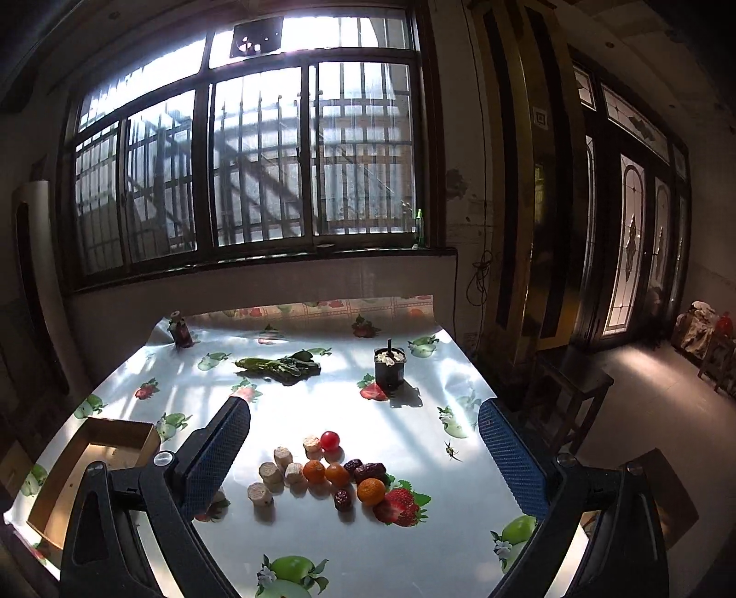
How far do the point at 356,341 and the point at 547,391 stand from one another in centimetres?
118.7

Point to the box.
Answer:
(75, 477)

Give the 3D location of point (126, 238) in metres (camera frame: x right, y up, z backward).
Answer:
(-1.520, 0.504, -1.277)

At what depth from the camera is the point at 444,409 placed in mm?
461

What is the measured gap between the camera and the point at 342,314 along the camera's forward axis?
2.570 ft

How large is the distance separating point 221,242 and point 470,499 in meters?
1.62

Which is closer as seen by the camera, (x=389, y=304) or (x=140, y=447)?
(x=140, y=447)

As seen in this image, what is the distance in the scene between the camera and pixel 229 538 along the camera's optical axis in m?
0.23

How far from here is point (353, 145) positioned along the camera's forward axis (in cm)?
128.1

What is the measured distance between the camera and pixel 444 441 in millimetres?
392

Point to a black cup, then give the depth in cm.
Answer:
(389, 366), 51.4 cm

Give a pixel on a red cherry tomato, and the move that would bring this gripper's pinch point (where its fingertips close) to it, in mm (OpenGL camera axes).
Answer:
(330, 440), offset (-49, -142, -250)

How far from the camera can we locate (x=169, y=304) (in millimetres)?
1329

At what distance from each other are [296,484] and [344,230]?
4.331 feet

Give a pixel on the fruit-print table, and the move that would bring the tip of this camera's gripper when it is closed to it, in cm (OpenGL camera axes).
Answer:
(460, 543), offset (10.9, -22.0, -10.1)

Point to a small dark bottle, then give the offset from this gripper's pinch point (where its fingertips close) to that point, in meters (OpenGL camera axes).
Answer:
[181, 331], offset (-0.539, -0.005, -0.576)

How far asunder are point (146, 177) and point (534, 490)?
199.4 centimetres

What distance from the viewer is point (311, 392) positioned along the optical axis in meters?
0.52

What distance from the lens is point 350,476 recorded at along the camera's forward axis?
0.34 metres

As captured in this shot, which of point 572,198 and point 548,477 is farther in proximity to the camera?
point 572,198

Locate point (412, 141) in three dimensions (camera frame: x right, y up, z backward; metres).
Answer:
(0.264, 0.946, -1.288)
